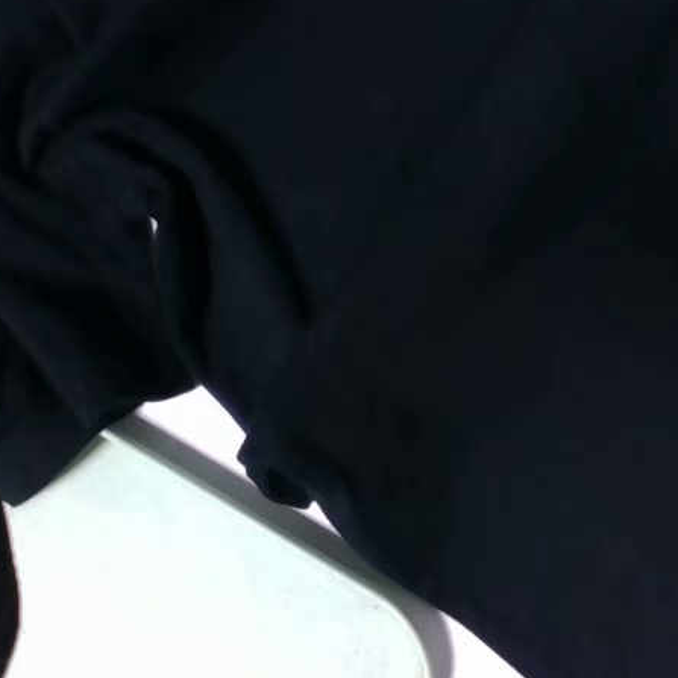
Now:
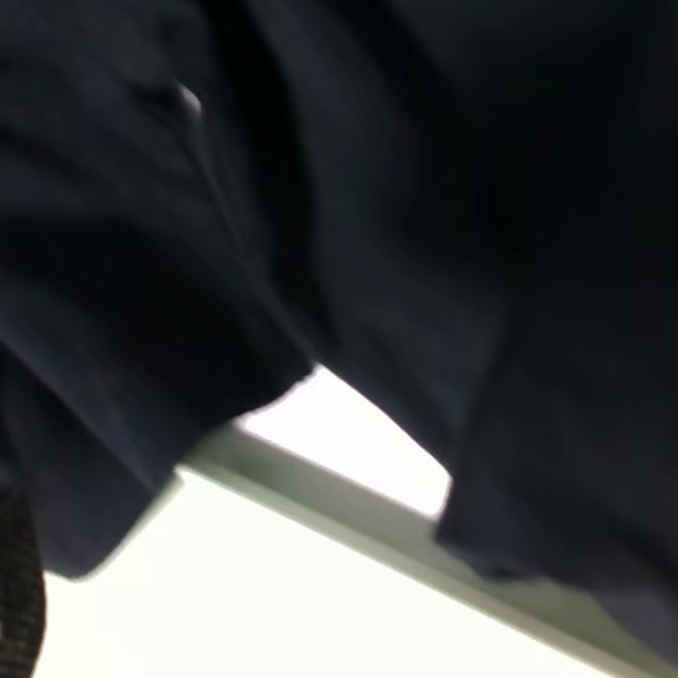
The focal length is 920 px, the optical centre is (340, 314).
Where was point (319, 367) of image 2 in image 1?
[197, 383]
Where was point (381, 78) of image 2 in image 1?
[253, 233]
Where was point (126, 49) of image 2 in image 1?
[125, 198]
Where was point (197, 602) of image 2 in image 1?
[95, 528]
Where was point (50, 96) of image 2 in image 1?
[76, 215]
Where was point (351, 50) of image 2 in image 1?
[240, 218]
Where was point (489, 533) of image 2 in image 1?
[264, 452]
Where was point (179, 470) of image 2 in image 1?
[103, 432]
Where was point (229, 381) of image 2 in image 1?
[144, 383]
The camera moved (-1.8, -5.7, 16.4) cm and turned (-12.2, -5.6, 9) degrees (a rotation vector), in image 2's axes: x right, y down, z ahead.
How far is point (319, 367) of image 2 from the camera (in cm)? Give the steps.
Same point in image 1: (197, 383)
Lens distortion: small
Corrected for the turn = (197, 383) rotated by (12.2, 5.6, -9) degrees = (285, 202)
Shift in y = 202 - 367 = -165 px
Pixels from centre = 202 - 314 = -112 px
Depth = (focal length * move down - pixels from centre * move ahead) / shift = (920 * (-5.7) - (-112) * 16.4) / (-165) = (-5244 - (-1836.8)) / (-165) = -3407.2 / (-165) = 20.6 cm
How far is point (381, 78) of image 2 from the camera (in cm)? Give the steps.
Same point in image 1: (253, 233)
Lens distortion: small
Corrected for the turn = (253, 233) rotated by (12.2, 5.6, -9) degrees = (314, 39)
Shift in x = 314 - 381 = -67 px
Pixels from centre = 314 - 340 = -26 px
Depth = (focal length * move right - pixels from centre * move ahead) / shift = (920 * (-1.8) - (-26) * 16.4) / (-67) = (-1656 - (-426.4)) / (-67) = -1229.6 / (-67) = 18.4 cm
